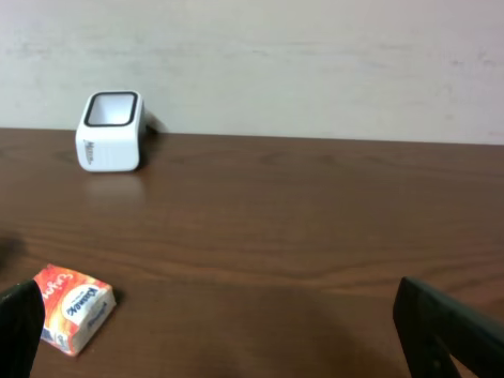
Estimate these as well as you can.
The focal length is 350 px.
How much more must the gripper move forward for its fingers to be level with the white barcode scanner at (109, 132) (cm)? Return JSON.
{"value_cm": 39.1}
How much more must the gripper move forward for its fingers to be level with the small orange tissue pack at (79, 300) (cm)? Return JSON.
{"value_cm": 13.8}
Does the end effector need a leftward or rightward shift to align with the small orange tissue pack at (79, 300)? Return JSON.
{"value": "left"}
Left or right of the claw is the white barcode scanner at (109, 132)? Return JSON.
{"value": "left"}
